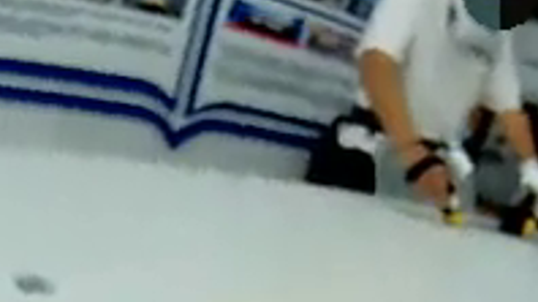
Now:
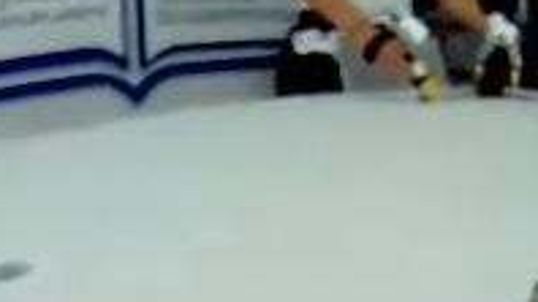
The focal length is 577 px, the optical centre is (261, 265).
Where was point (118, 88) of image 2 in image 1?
[158, 126]
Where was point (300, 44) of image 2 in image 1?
[345, 137]
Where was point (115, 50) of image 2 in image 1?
[167, 89]
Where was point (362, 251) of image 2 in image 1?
out of view
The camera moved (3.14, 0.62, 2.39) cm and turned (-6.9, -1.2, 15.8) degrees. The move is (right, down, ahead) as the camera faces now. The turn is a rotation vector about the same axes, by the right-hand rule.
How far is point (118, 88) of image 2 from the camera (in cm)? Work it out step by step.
Same point in image 1: (158, 126)
Lens distortion: too large to triangulate
Depth ≈ 219.7 cm
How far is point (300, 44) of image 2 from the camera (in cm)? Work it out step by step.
Same point in image 1: (345, 137)
Lens distortion: too large to triangulate
Depth ≈ 156.3 cm
